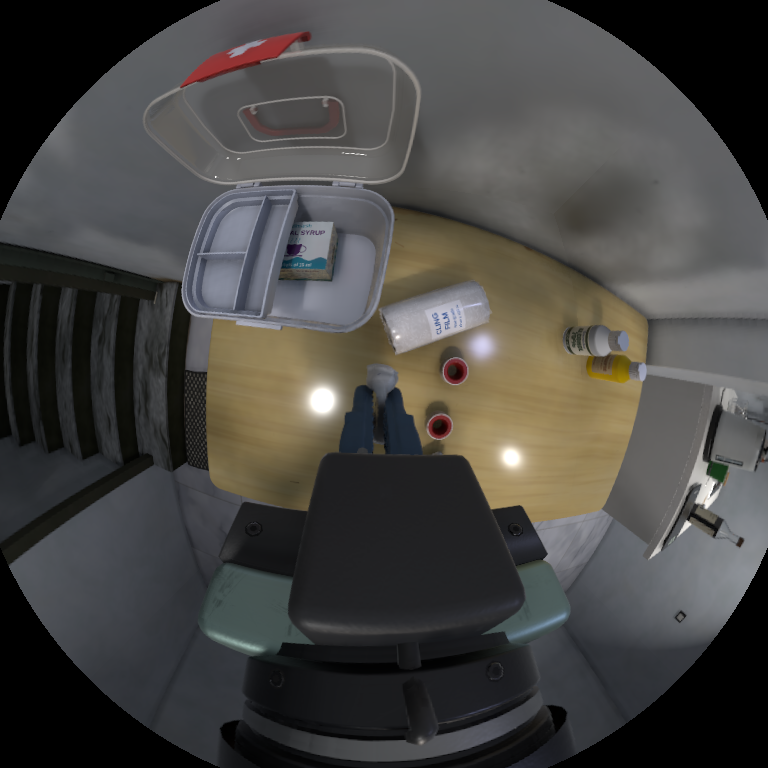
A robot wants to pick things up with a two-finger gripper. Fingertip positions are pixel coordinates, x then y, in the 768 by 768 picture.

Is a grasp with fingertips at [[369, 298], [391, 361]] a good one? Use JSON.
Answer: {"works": false, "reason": "off_balance"}

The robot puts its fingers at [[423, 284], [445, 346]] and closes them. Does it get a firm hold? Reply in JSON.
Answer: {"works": true}

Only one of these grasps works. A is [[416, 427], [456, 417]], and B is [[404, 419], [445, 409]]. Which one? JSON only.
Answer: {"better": "A", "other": "slips"}

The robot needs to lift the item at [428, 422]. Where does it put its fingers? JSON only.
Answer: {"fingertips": [[421, 437], [452, 408]]}

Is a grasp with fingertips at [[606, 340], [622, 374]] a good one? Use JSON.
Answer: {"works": false, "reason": "finger_hits_object"}

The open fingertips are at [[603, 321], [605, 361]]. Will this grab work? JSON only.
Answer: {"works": true}

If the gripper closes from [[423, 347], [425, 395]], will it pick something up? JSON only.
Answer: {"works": false, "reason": "misses"}

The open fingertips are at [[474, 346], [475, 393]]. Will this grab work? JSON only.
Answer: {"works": false, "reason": "misses"}

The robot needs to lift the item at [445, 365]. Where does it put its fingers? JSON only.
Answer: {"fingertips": [[445, 391], [456, 349]]}

